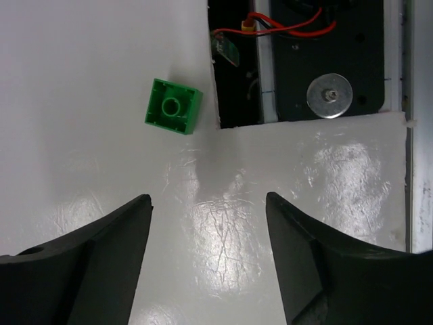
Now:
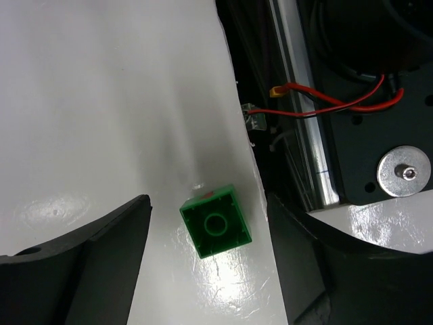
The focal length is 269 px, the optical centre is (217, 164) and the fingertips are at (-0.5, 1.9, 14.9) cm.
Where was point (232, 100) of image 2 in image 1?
[202, 20]
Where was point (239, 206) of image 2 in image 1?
[196, 105]
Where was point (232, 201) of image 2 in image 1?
[192, 98]
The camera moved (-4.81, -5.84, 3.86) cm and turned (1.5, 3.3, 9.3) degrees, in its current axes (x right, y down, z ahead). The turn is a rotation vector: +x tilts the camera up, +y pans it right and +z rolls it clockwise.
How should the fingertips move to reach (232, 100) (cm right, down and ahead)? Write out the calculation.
In image 1: (202, 20)
Lens distortion: small
With the camera's turn undone = (202, 20) rotated by (-1.5, -3.3, -9.3) degrees = (164, 33)
Disparity in x = 164 − 232 = -68 px
Pixels from centre = 164 − 217 = -53 px
Depth = (focal length × move right − pixels from centre × move ahead) / disparity = (269 × (-4.81) − (-53) × 3.86) / (-68) = (-1293.89 − (-204.58)) / (-68) = -1089.31 / (-68) = 16.0 cm
Right of the camera = (x − centre x) × depth / focal length = (232 − 217) × 16.0 / 269 = 0.9 cm
Down from the camera = (y − centre y) × depth / focal length = (100 − 164) × 16.0 / 269 = -3.8 cm
From the fingertips = (right, down, depth) − fingertips = (0.9, -3.8, 16.0) − (-0.5, 1.9, 14.9) = (1.4, -5.7, 1.1) cm
Between the fingers? no
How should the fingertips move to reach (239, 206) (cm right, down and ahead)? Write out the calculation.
In image 1: (196, 105)
Lens distortion: small
With the camera's turn undone = (196, 105) rotated by (-1.5, -3.3, -9.3) degrees = (172, 117)
Disparity in y = 117 − 206 = -89 px
Pixels from centre = 117 − 164 = -47 px
Depth = (focal length × move down − pixels from centre × move ahead) / disparity = (269 × (-5.84) − (-47) × 3.86) / (-89) = (-1570.96 − (-181.42)) / (-89) = -1389.54 / (-89) = 15.6 cm
Right of the camera = (x − centre x) × depth / focal length = (239 − 217) × 15.6 / 269 = 1.3 cm
Down from the camera = (y − centre y) × depth / focal length = (206 − 164) × 15.6 / 269 = 2.4 cm
From the fingertips = (right, down, depth) − fingertips = (1.3, 2.4, 15.6) − (-0.5, 1.9, 14.9) = (1.8, 0.5, 0.7) cm
Between the fingers? yes
